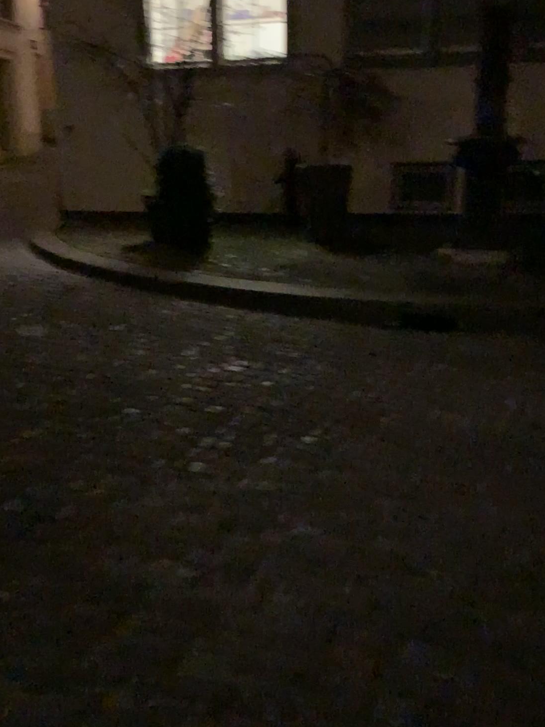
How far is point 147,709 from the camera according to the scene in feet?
5.96

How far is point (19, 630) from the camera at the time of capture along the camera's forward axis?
2.10 m

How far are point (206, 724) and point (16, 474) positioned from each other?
63.8 inches

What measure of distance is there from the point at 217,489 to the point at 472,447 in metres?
1.09

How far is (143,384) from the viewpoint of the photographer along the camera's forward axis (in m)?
4.10

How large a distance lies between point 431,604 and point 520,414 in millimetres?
1664

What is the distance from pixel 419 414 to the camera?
3671mm

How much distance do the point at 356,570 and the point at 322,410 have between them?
1.40 metres

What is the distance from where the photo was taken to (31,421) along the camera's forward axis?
359 centimetres

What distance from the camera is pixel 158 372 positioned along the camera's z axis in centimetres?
428

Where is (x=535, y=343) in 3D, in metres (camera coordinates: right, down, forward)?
(1.61, -0.12, 4.88)

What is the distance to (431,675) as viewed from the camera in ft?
6.31

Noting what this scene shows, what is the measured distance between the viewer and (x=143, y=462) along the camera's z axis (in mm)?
3169

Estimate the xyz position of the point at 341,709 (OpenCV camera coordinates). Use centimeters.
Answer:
(16, 80, 181)

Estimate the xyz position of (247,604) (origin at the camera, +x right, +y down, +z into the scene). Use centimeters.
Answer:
(-7, 68, 223)

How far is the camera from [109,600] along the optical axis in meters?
2.24
